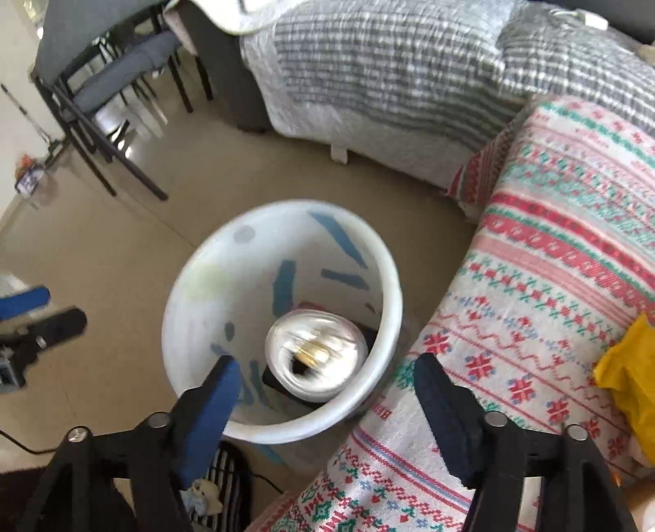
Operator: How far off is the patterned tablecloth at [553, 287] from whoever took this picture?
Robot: 14.4 centimetres.
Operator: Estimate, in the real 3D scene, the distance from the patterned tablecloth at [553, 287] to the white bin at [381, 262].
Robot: 11.6 centimetres.
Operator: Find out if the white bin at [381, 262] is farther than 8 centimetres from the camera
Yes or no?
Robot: Yes.
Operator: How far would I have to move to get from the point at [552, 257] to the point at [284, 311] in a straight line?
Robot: 29.4 centimetres.
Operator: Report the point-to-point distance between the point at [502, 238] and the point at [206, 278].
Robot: 24.2 centimetres.
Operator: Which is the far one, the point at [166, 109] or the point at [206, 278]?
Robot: The point at [166, 109].
